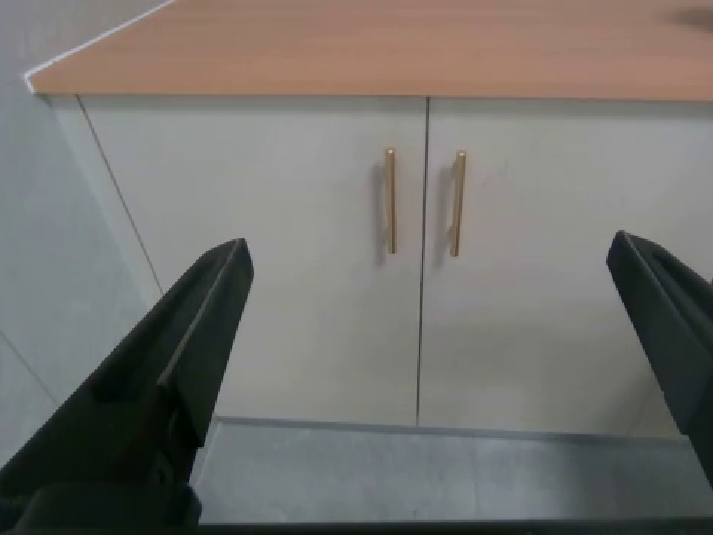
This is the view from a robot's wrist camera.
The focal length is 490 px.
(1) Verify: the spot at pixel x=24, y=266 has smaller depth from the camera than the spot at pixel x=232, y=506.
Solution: yes
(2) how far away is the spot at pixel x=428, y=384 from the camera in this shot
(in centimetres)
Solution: 86.5 cm
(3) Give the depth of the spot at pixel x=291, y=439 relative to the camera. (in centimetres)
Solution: 107.1 cm
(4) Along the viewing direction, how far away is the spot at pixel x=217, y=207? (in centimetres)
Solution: 66.5 cm
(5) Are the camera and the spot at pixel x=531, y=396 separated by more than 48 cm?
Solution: yes
